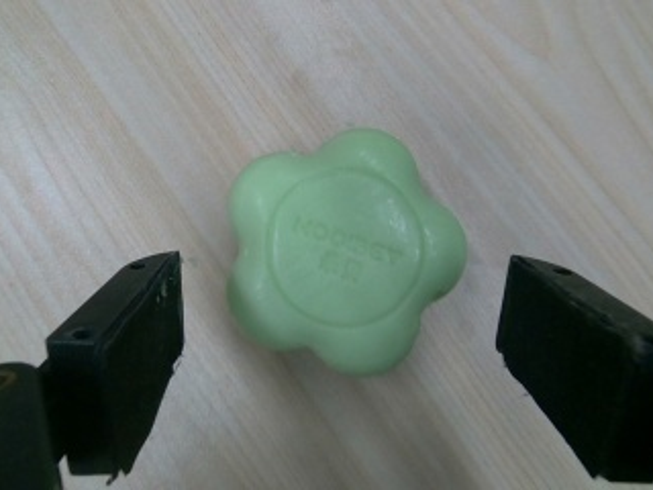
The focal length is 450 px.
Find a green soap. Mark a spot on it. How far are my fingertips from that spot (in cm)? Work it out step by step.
Where the fingertips would meet: pixel (332, 270), depth ≈ 11.2 cm
Green soap: pixel (354, 243), depth ≈ 10.8 cm
Ahead = object depth - fingertip depth = 10.8 - 11.2 = -0.4 cm
Right of the fingertips ≈ 0.5 cm
Down from the fingertips ≈ -0.7 cm
Straight-line distance = √(ahead² + right² + down²) = √((-0.4)² + 0.5² + (-0.7)²) = 0.9 cm
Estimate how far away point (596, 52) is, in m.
0.150
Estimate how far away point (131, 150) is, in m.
0.142
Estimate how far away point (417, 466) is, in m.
0.142
